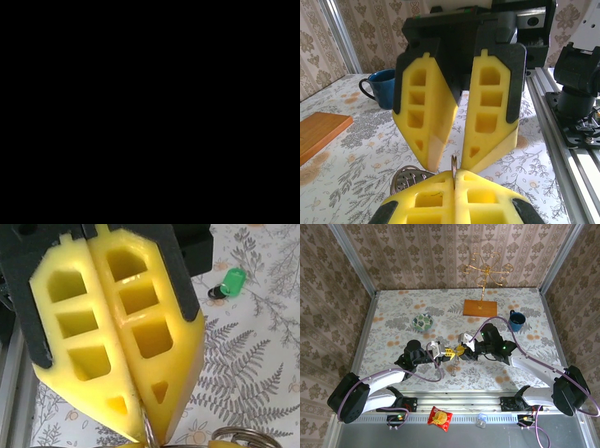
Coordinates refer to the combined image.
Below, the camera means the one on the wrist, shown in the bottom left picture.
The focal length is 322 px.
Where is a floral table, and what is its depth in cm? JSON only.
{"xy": [294, 344], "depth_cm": 32.0}
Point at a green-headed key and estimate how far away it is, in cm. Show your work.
Position in the image: (235, 280)
Endpoints: (223, 280), (237, 295)
Size in the image = √((237 − 223)² + (295 − 280)²) = 21 px
True size ≈ 2.4 cm
Depth = focal length × true size / size in the image = 322 × 2.4 / 21 = 36.8 cm
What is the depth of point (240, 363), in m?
0.312
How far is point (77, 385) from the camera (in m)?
0.089
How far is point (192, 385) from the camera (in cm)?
10.2
